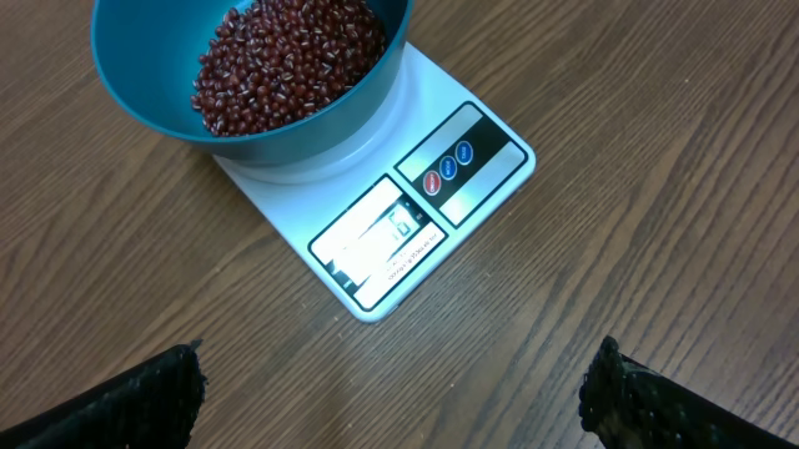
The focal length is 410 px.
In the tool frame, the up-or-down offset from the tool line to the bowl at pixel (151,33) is 7 centimeters up.
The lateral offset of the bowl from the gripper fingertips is 14 centimeters to the left.
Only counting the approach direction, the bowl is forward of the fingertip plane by 19 centimeters.
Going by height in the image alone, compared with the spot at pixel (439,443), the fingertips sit higher.
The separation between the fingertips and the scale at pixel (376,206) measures 16 centimeters.
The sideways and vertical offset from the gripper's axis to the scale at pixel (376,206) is 1 centimeter to the left and 3 centimeters down.
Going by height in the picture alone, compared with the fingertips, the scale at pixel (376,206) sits higher.
